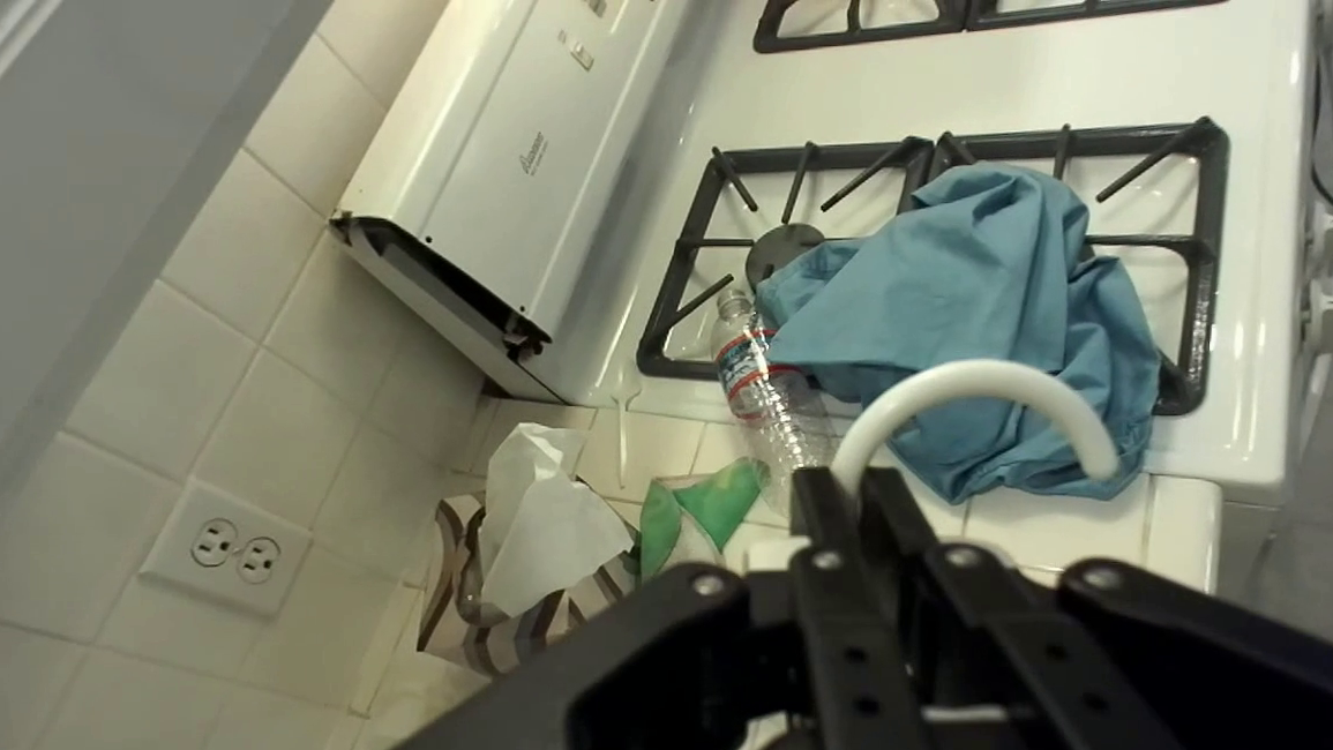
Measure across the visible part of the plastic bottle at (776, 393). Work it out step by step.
True size ≈ 6.4 cm
Opposite edges: (732, 411), (808, 382)
Size in the image = √((808 − 732)² + (411 − 382)²) = 81 px
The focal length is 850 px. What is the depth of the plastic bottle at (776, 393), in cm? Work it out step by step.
Depth = focal length × true size / size in the image = 850 × 6.4 / 81 = 67.2 cm
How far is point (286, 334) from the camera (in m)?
0.622
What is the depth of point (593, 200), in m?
0.729
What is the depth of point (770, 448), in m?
0.648
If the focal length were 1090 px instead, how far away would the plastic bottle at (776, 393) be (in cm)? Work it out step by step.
Depth = focal length × true size / size in the image = 1090 × 6.4 / 81 = 86.1 cm
